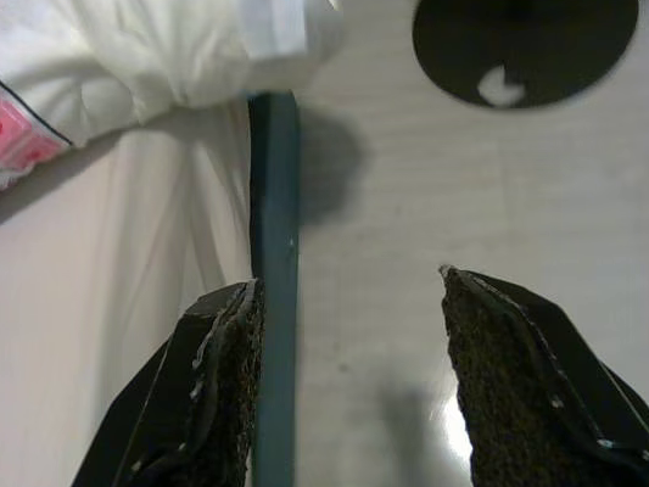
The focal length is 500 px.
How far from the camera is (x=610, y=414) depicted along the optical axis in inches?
2.48

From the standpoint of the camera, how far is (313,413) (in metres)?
0.745

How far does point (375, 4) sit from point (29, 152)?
35.25 inches

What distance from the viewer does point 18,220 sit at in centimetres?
27.7

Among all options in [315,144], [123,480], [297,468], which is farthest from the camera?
[315,144]

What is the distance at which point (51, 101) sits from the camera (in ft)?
0.801

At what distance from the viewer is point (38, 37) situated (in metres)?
0.234

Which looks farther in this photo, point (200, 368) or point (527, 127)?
point (527, 127)

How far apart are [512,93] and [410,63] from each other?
19.1 centimetres

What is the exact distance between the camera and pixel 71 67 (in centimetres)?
24.5

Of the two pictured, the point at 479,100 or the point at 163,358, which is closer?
the point at 163,358

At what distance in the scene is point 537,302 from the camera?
8.1 centimetres

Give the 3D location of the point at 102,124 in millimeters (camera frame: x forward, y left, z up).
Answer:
(274, 124, 66)

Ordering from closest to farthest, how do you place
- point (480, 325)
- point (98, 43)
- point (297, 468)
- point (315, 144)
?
point (480, 325), point (98, 43), point (297, 468), point (315, 144)

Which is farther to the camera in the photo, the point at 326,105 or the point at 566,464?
the point at 326,105

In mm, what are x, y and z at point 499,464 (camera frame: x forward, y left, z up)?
(79, -28, -35)

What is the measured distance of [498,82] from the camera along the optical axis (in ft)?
2.788

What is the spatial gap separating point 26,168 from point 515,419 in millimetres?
279

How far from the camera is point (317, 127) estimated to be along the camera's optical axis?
0.941 m

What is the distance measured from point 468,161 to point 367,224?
0.196 meters

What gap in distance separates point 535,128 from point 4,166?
0.772 metres

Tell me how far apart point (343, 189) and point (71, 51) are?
0.656m

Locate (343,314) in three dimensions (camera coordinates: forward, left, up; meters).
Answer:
(0.797, -0.030, -0.114)
